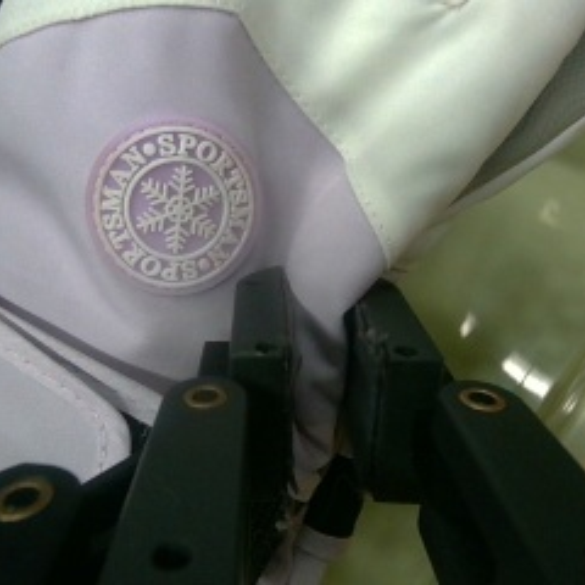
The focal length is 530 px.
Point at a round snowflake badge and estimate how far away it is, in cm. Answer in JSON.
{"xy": [176, 205], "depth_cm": 9.2}
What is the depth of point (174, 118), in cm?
8.8
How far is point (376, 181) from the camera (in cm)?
8.8
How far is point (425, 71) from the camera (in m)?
0.084
